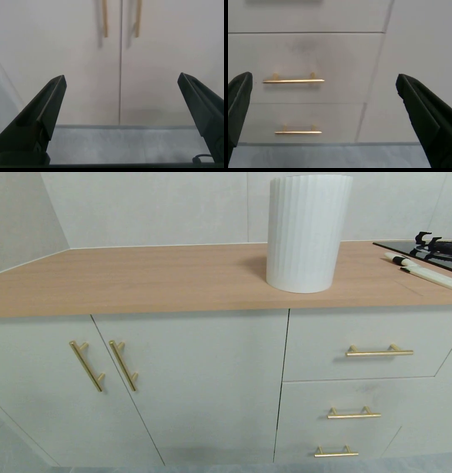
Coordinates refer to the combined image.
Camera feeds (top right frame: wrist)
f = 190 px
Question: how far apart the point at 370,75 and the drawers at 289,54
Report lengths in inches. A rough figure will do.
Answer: They're about 9 inches apart.

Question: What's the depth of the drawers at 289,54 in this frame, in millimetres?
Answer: The drawers at 289,54 sits about 440 millimetres away.

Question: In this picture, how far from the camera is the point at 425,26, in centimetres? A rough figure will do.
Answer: Looks like 45 centimetres.

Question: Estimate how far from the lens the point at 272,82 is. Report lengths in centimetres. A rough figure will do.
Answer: Roughly 47 centimetres from the viewpoint.

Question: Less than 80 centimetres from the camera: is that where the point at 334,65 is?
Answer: Yep

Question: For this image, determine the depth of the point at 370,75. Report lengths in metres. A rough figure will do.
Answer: 0.53 metres from the camera.

